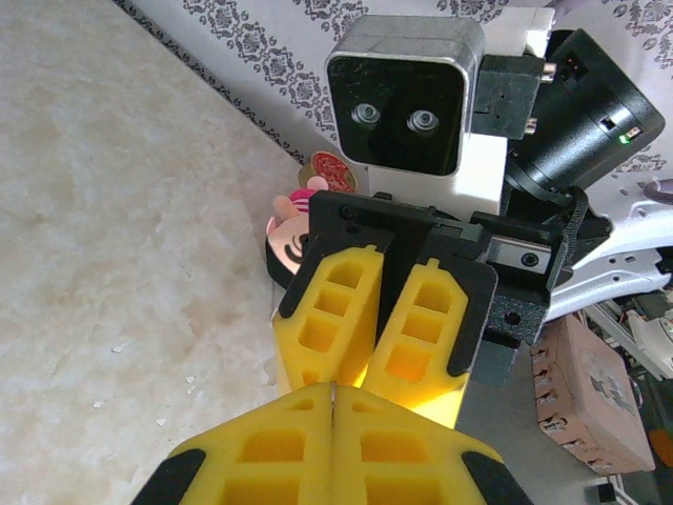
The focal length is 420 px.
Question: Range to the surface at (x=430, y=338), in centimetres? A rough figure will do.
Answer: approximately 12 cm

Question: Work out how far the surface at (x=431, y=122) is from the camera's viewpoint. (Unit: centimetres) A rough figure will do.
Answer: approximately 12 cm

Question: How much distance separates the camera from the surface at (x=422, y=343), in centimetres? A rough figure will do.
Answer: approximately 12 cm

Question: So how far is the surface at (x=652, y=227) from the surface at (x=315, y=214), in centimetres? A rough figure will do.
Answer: approximately 27 cm

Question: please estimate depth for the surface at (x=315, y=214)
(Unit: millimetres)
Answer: approximately 165 mm

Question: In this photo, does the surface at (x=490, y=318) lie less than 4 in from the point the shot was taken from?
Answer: no

